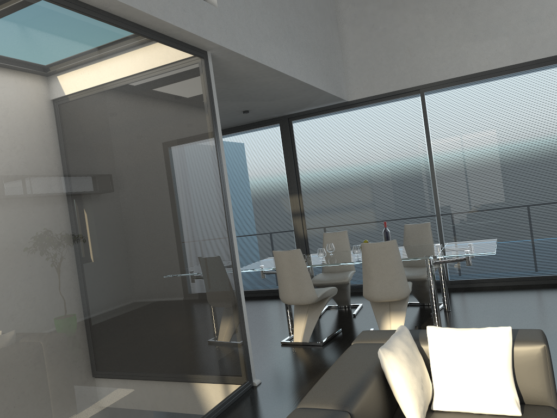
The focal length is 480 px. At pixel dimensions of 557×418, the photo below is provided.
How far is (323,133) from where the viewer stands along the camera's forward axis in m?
6.99

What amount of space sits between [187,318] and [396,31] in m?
4.96

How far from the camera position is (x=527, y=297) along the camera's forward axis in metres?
5.38

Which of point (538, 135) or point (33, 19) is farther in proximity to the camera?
point (538, 135)

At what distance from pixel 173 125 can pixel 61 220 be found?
117cm

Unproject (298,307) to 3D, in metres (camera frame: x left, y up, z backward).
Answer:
(-0.21, -1.03, -5.05)

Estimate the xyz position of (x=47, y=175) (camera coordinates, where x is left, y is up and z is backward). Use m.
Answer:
(1.14, 0.16, -2.38)

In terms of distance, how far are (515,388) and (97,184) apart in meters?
2.33

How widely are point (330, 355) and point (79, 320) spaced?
8.35ft

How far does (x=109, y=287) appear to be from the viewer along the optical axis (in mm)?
2649

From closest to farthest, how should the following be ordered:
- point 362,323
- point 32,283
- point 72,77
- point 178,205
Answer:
1. point 32,283
2. point 72,77
3. point 178,205
4. point 362,323

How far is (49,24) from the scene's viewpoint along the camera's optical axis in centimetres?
249

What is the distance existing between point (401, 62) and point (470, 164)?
64.1 inches

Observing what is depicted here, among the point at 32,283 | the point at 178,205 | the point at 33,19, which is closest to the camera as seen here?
the point at 32,283

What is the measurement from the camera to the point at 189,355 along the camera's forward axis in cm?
320

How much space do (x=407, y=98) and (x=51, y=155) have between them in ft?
16.7

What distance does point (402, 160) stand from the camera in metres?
6.51

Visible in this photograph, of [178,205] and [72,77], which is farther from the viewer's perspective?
[178,205]

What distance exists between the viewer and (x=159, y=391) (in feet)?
9.54

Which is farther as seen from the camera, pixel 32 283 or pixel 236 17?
pixel 236 17

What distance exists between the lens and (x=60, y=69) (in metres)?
2.52

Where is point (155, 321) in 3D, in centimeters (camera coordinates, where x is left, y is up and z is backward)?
(75, -69, -294)

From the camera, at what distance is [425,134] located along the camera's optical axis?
6.36 m
